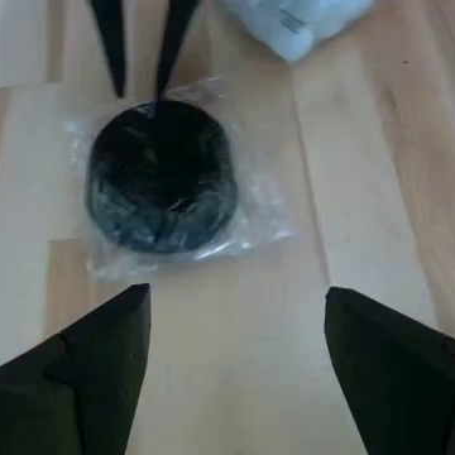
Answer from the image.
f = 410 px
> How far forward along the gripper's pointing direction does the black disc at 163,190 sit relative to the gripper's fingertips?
Around 10.3 centimeters.
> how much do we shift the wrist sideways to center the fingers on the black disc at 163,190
Left 2.8 centimeters.
